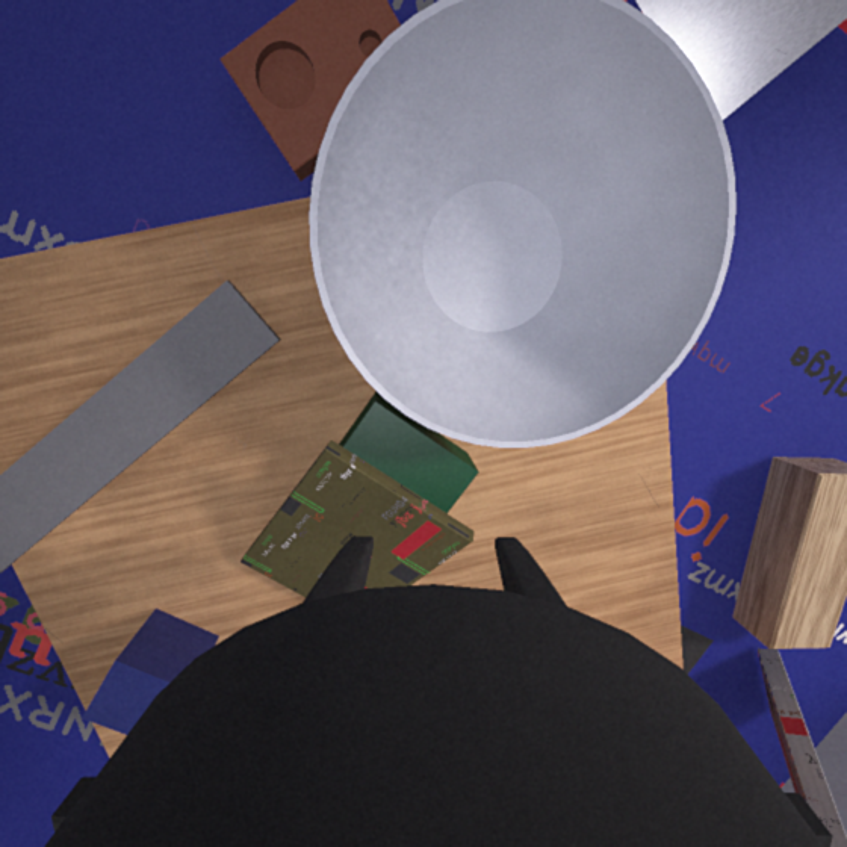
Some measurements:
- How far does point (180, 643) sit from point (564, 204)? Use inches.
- 11 inches.
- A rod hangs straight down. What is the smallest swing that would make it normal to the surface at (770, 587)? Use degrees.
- 90°.
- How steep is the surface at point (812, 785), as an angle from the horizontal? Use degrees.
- 90°.
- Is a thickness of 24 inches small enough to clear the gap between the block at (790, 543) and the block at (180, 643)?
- No.
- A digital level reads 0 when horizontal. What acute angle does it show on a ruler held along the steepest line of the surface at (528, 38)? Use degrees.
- 60°.
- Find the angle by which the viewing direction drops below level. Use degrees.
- 75°.
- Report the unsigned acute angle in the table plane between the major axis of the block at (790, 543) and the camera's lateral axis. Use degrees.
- 87°.
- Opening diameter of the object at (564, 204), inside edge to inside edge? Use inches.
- 5 inches.
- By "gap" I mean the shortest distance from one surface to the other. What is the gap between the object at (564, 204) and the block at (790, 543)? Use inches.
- 5 inches.
